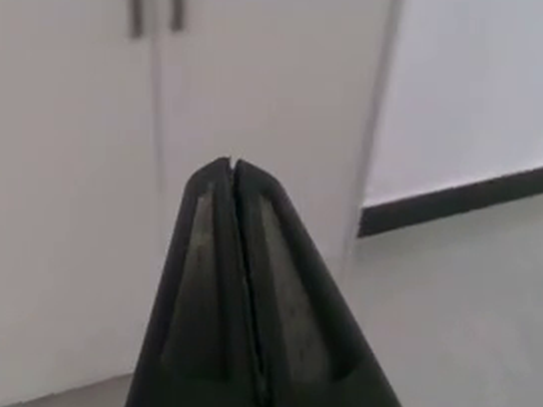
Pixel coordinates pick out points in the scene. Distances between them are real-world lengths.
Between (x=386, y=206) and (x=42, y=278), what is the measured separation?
76.5 cm

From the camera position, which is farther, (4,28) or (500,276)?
(500,276)

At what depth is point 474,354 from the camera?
106.1cm

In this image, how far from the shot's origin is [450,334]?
1.08 meters

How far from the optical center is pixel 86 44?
0.53m

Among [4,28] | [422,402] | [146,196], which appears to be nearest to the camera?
[4,28]

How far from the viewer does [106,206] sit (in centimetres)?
63.5

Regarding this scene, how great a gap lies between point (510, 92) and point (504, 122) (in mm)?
69

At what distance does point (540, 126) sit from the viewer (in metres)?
1.32

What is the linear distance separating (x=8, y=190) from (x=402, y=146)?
0.80m

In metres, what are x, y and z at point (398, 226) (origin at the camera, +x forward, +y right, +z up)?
(1.242, 0.226, -0.043)

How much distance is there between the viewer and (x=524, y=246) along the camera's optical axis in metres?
1.24

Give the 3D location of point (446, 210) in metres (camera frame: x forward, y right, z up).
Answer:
(1.290, 0.322, -0.014)

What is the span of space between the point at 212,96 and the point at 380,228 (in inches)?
26.72

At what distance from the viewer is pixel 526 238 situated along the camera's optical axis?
1260 mm

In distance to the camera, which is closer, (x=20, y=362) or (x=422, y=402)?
(x=20, y=362)

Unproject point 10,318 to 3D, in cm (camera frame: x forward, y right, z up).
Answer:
(67.6, -28.4, -12.5)

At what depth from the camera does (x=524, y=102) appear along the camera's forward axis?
4.129ft

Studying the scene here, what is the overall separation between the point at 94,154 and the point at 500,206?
0.93 metres

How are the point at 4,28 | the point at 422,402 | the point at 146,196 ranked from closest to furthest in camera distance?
the point at 4,28 < the point at 146,196 < the point at 422,402

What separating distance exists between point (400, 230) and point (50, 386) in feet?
2.30

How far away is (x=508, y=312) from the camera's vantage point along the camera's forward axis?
1134 millimetres

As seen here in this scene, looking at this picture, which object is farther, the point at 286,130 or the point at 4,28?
the point at 286,130
